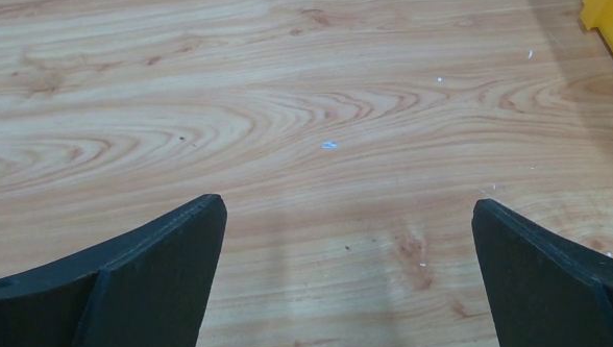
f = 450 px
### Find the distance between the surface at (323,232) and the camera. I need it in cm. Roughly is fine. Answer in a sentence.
The distance between the lens and the surface at (323,232) is 23 centimetres.

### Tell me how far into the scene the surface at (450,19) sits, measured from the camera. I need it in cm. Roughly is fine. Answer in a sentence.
The depth of the surface at (450,19) is 29 centimetres.

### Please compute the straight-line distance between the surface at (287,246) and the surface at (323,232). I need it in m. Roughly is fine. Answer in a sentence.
Between the surface at (287,246) and the surface at (323,232), the distance is 0.02 metres.

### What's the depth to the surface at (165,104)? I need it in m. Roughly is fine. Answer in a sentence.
From the lens, the surface at (165,104) is about 0.28 metres away.

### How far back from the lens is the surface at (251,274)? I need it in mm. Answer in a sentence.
In camera coordinates, the surface at (251,274) has a depth of 224 millimetres.

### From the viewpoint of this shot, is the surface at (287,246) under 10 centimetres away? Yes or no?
no

